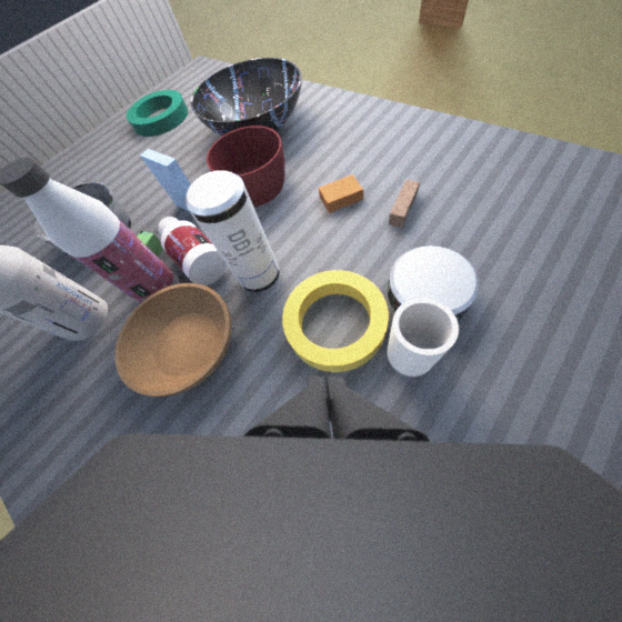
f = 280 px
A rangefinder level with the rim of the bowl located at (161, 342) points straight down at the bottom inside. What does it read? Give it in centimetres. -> 2.8 cm
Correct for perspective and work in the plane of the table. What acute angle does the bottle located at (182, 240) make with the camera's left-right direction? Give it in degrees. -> 47 degrees
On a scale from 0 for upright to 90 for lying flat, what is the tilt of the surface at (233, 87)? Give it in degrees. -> 34 degrees
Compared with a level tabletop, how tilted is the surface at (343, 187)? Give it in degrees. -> 0 degrees
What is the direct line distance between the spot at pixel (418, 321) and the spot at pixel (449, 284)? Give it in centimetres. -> 5.2 cm
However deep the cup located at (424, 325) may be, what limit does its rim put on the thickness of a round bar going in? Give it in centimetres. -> 4.1 cm
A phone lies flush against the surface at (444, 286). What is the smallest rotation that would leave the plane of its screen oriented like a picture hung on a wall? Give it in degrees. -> 90 degrees
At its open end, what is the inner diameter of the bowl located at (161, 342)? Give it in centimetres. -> 11.9 cm
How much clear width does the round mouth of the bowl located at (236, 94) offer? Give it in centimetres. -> 17.5 cm
